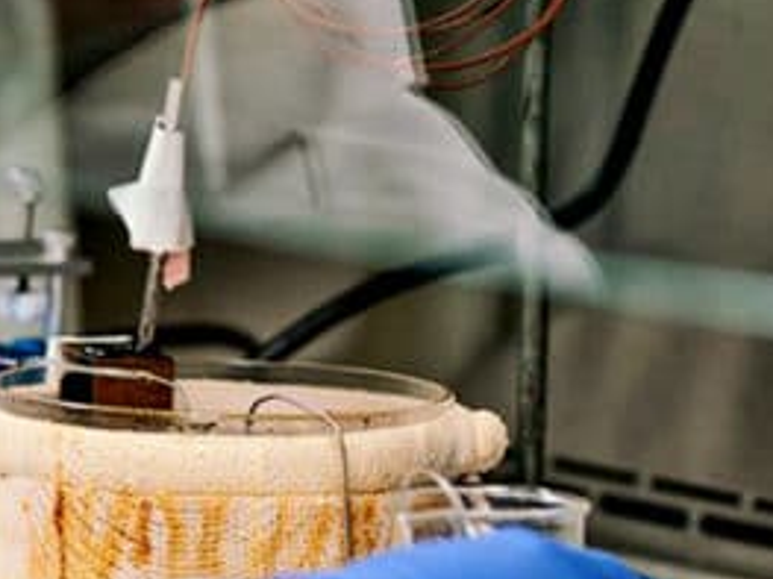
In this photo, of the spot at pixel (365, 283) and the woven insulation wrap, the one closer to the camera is the woven insulation wrap.
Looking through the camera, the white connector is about 4.7 feet away.
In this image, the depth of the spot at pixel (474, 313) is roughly 5.7 feet.
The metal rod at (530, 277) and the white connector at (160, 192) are 0.9 feet apart.
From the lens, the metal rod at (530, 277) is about 5.5 feet away.
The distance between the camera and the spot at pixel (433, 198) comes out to 5.6 feet.
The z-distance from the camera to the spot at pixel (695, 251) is 5.5 feet.
